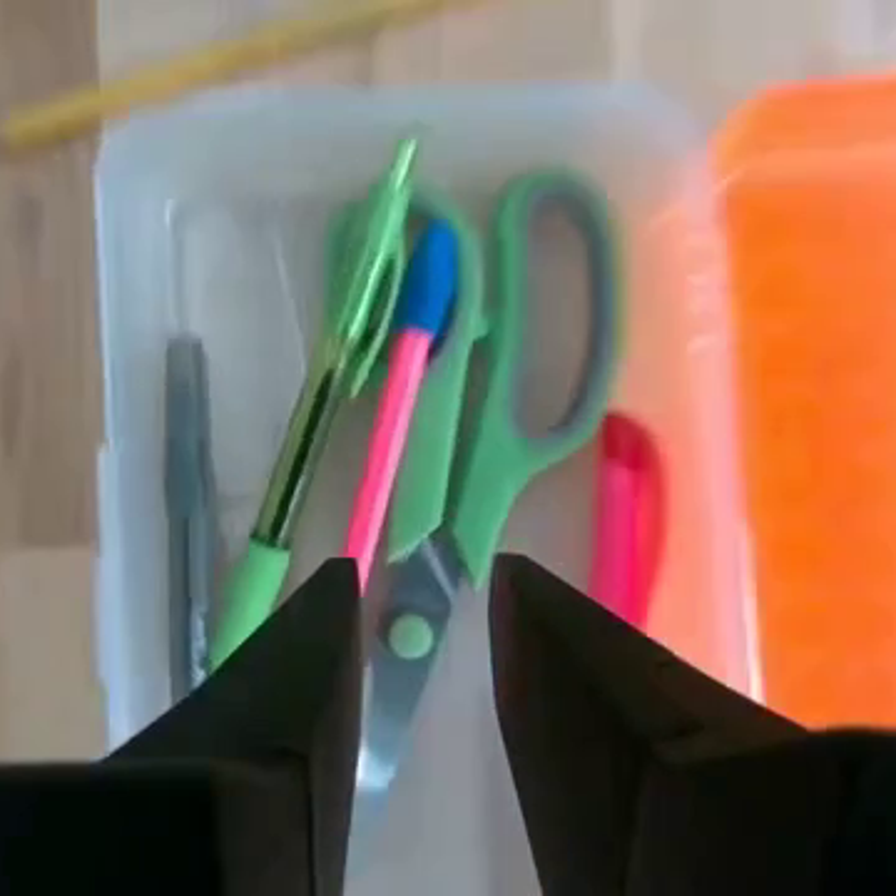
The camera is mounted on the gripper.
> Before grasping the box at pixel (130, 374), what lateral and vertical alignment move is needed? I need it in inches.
2.5 in left, then 0.1 in up
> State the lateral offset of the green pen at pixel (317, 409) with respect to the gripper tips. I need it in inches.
0.6 in left
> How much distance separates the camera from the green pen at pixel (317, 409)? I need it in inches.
7.3 in
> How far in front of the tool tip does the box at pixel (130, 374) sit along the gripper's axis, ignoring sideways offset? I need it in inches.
3.8 in
